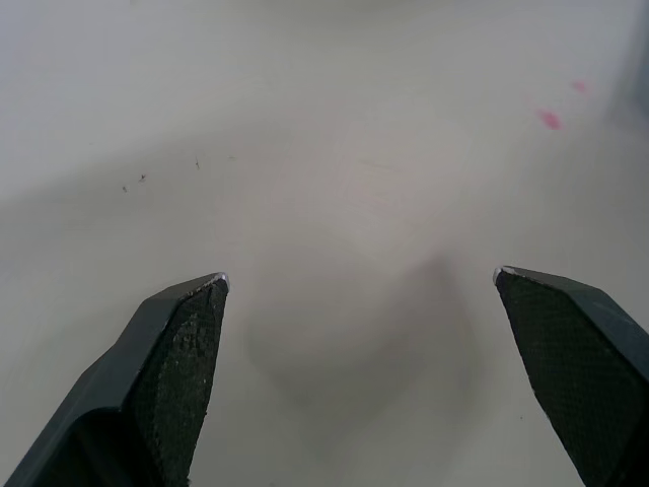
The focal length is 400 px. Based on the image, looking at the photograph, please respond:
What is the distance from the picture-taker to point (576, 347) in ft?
0.23

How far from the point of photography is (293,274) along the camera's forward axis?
0.404 ft

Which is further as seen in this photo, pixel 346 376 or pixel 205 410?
pixel 346 376

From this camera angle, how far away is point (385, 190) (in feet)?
0.46

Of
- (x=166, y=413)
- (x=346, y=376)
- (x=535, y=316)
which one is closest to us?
(x=166, y=413)

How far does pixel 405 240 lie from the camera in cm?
13.2

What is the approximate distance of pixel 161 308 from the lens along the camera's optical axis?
0.233 ft

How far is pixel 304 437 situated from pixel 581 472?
2.35 inches

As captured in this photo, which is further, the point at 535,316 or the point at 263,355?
the point at 263,355

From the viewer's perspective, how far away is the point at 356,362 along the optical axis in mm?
111

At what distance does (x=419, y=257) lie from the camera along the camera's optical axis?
0.423 feet

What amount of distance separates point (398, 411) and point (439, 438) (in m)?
0.01

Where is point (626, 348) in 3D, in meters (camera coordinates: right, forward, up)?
(0.046, 0.061, -0.016)

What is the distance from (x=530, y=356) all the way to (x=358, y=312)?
4.7 centimetres

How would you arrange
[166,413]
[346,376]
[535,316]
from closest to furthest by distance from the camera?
[166,413]
[535,316]
[346,376]

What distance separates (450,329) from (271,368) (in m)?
0.05

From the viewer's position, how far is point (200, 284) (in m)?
0.09

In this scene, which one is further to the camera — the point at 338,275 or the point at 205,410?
the point at 338,275

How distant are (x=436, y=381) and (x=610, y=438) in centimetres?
4.9

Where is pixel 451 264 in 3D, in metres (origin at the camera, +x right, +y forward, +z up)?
(0.040, 0.128, -0.007)

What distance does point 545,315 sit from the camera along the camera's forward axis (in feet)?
0.26

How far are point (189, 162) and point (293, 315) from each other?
0.228ft

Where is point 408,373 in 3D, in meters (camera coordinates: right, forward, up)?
(0.023, 0.110, -0.036)
